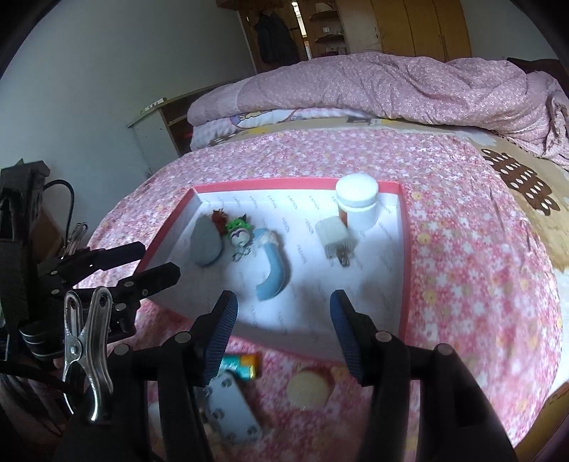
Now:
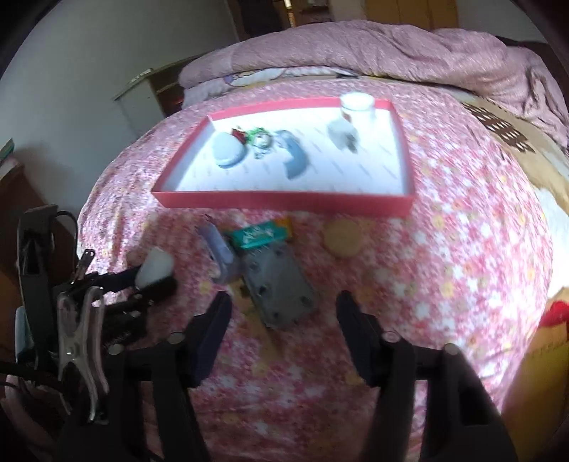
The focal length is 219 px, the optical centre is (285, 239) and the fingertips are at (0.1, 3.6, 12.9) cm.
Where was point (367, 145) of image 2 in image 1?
[363, 253]
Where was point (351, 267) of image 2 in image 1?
[312, 416]
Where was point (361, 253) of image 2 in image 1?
[324, 405]
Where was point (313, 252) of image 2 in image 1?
[276, 395]
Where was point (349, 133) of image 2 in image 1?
[340, 243]
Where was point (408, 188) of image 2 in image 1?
[400, 328]
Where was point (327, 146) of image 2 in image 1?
[314, 252]
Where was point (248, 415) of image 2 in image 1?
out of view
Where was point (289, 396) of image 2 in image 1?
out of view
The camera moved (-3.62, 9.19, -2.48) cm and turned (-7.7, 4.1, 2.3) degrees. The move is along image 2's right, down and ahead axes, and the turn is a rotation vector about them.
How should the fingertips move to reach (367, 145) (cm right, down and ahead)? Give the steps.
In image 1: (363, 253)
Lens distortion: too large to triangulate
Depth by eye ≈ 22.2 cm
Right of the camera ≈ 9.4 cm
Down from the camera ≈ -10.7 cm
Offset = (right, down, depth) − fingertips = (9.4, -10.7, 22.2) − (0.1, 3.6, 12.9) = (9.3, -14.3, 9.3) cm
Between the fingers? no
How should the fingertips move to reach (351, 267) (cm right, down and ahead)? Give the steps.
In image 1: (312, 416)
Lens distortion: too large to triangulate
Depth by eye ≈ 16.4 cm
Right of the camera ≈ 5.2 cm
Down from the camera ≈ 2.2 cm
Offset = (right, down, depth) − fingertips = (5.2, 2.2, 16.4) − (0.1, 3.6, 12.9) = (5.1, -1.4, 3.5) cm
Between the fingers? no
